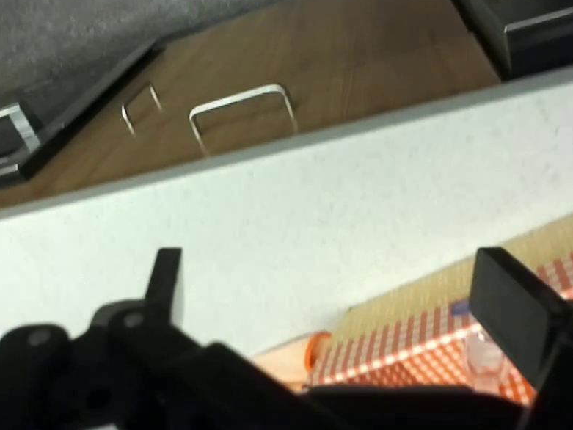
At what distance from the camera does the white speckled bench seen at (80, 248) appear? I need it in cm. The white speckled bench seen at (80, 248) has a depth from the camera of 52.1 centimetres.
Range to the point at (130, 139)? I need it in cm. The camera sees the point at (130, 139) at a depth of 63.6 centimetres.
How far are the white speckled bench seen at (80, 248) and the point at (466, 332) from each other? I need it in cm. As the crow flies, the white speckled bench seen at (80, 248) to the point at (466, 332) is 35.7 centimetres.
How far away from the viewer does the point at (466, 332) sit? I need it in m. The point at (466, 332) is at a depth of 0.375 metres.
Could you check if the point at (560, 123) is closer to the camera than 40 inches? Yes
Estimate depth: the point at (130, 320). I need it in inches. The estimated depth of the point at (130, 320) from the camera is 4.4 inches.
